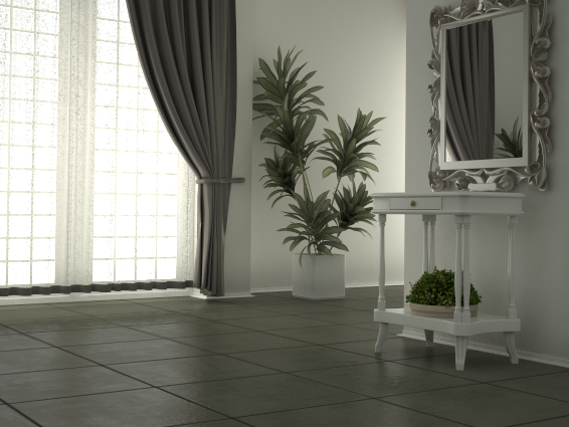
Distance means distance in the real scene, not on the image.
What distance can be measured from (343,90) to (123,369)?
15.7 feet

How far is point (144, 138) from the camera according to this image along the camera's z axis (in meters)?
6.78

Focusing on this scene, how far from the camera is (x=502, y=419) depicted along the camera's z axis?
305 cm

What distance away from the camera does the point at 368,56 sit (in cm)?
835

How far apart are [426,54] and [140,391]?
8.33 ft

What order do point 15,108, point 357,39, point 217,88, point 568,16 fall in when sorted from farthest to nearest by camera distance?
1. point 357,39
2. point 217,88
3. point 15,108
4. point 568,16

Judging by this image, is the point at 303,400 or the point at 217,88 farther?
the point at 217,88

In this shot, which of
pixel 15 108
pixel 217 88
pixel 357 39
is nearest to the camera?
pixel 15 108

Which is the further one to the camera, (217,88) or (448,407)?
(217,88)

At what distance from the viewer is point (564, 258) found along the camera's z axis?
413cm

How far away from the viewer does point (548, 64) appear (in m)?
4.21

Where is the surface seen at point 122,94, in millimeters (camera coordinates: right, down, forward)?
(-1217, -892, 6676)

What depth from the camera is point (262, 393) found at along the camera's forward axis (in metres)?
3.46

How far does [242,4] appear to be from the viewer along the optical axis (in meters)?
7.26

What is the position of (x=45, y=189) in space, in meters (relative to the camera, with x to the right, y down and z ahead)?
(-1.69, -0.17, 6.33)

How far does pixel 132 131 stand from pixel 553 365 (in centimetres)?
377

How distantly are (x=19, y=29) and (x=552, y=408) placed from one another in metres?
4.61

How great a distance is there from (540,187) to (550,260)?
35cm

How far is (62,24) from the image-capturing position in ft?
21.0

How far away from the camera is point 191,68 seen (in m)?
6.85

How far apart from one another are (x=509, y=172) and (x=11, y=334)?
9.40ft

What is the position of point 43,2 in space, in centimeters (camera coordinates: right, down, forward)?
(-171, -151, 634)

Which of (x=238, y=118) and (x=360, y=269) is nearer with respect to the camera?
(x=238, y=118)
